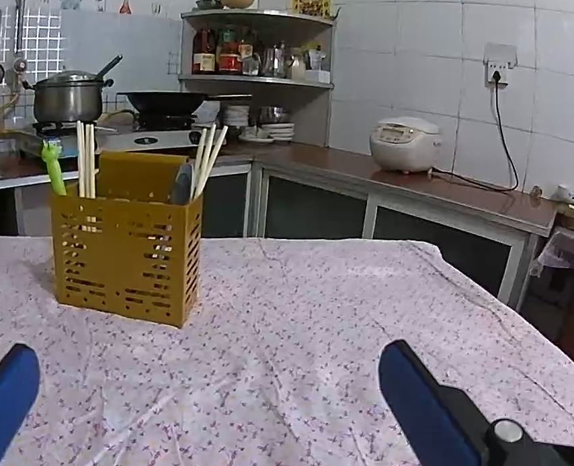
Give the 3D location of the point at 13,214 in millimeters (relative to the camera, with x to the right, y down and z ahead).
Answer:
(-754, -49, 969)

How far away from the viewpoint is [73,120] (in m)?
1.17

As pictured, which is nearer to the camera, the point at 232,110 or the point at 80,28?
the point at 80,28

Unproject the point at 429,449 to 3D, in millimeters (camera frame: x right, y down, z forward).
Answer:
(35, 49, 82)

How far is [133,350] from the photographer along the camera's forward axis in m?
0.36

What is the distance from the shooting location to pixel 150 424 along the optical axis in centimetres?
27.8

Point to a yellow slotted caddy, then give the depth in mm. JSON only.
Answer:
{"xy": [126, 251], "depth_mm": 395}

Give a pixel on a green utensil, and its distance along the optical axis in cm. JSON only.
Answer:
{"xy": [54, 172], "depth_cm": 37.4}

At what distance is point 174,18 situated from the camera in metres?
1.77

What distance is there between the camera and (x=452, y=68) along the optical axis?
1.56 m

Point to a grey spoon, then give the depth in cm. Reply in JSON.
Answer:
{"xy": [183, 183], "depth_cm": 43.8}

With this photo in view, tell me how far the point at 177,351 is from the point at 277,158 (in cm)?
126.6

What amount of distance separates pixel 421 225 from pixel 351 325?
84.3 centimetres

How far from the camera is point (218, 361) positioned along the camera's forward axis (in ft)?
1.21

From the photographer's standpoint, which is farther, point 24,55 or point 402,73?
point 402,73

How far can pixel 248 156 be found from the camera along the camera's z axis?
157.5 centimetres

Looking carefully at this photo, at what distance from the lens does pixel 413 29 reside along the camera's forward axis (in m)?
1.63

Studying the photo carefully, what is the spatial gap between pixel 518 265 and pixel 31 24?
1.88m

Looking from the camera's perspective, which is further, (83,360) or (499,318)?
(499,318)

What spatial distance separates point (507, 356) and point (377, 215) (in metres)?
0.92
